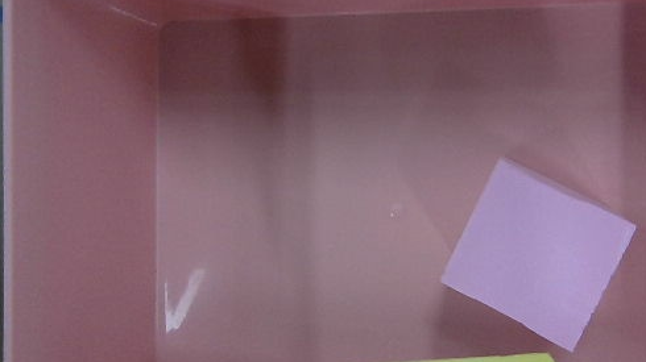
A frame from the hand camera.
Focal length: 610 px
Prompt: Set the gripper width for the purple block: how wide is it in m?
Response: 0.063

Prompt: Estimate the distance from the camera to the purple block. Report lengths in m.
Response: 0.262

